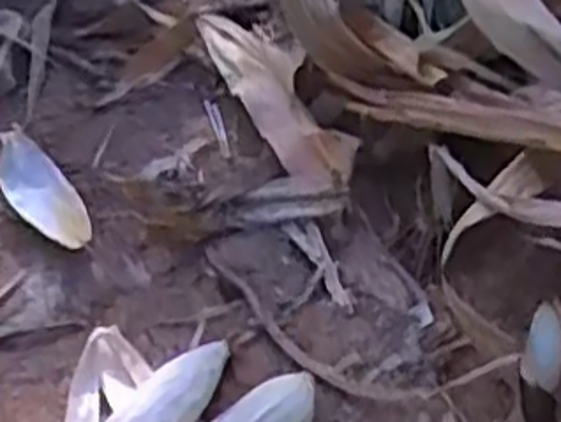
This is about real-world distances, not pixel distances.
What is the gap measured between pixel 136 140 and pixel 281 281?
294 millimetres

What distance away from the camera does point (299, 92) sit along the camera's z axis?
3.795 ft

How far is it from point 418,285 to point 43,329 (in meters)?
0.37

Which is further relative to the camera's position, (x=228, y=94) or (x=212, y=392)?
(x=228, y=94)

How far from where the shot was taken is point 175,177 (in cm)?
115.8

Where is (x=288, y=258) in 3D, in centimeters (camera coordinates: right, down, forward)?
(0.8, 4.8, 106.2)

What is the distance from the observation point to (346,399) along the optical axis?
927mm

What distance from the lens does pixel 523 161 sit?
0.94 metres

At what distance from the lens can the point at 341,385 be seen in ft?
3.08

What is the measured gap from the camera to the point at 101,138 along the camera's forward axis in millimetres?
1255

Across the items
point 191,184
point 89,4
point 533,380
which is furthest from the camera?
point 89,4

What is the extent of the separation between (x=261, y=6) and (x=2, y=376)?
0.66 meters

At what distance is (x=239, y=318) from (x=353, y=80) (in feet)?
1.00

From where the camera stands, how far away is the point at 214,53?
126.1cm

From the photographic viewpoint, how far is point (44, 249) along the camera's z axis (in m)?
1.06

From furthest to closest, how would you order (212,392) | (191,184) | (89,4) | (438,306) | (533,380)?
(89,4), (191,184), (438,306), (212,392), (533,380)

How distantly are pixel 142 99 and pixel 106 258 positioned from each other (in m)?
0.24

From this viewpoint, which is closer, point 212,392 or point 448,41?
point 212,392

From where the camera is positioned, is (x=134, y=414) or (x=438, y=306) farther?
(x=438, y=306)

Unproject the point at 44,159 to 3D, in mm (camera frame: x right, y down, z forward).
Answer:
(-260, -57, 1186)

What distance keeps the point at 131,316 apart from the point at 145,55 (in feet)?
1.24

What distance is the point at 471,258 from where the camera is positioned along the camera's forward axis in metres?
1.04

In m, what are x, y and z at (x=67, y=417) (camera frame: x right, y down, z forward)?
(-0.182, 0.177, 0.921)
